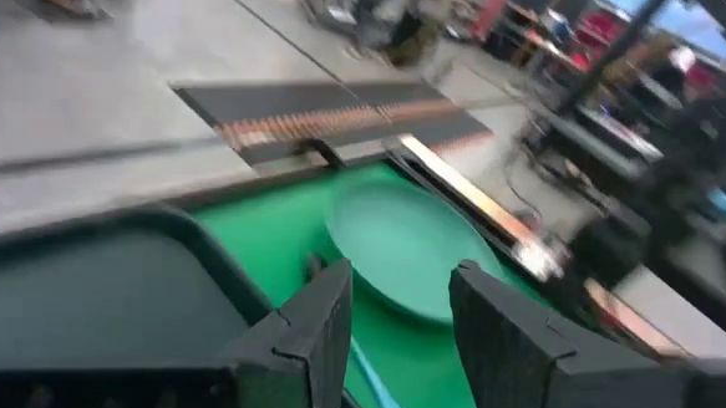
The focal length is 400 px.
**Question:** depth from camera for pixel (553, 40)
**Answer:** 411.8 cm

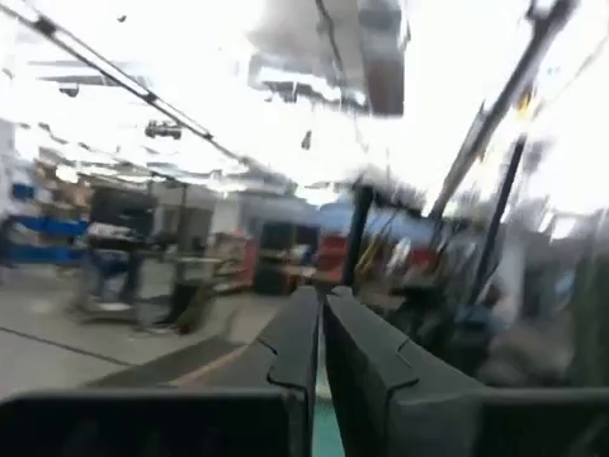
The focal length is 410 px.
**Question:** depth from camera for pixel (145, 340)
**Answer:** 297.1 cm

